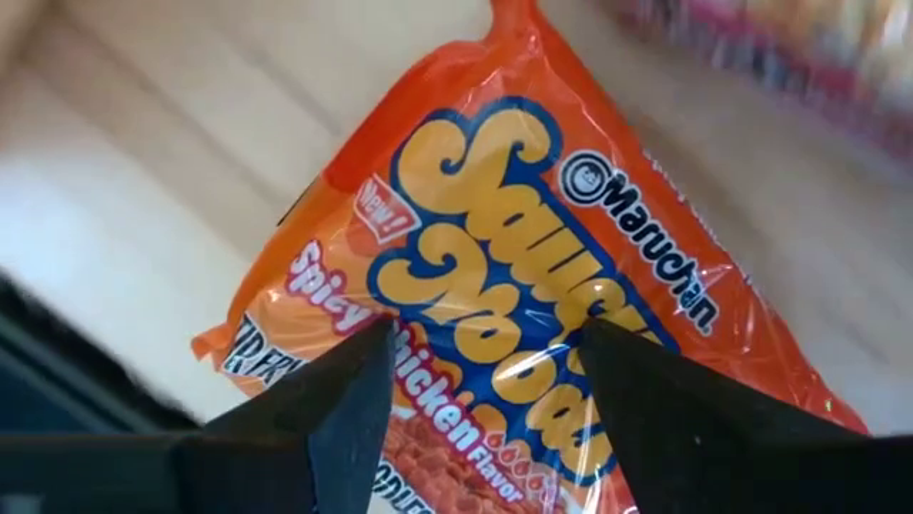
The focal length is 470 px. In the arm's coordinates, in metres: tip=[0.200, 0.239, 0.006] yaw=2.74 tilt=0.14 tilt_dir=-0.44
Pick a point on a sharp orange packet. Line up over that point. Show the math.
Sharp orange packet: at (527, 286)
Where the gripper would land: (502, 335)
Gap right in the image ~ 0.005 m
Gap up in the image ~ 0.015 m
Image right, in the arm's axes = (cos(yaw), sin(yaw)) = (cos(2.74), sin(2.74)) = (-0.920, 0.391)
Image up, in the arm's axes = (-sin(yaw), cos(yaw)) = (-0.391, -0.920)
Move = gap right * image right + gap up * image up = 0.005 * (-0.920, 0.391) + 0.015 * (-0.391, -0.920) = (-0.010, -0.012) m
New position = tip + move = (0.200, 0.239) + (-0.010, -0.012) = (0.190, 0.227) m
Length of the move = sqrt((-0.010)**2 + (-0.012)**2) = 0.016 m
Lined up before the move (within 0.02 m)? 0.016 < 0.02, so yes
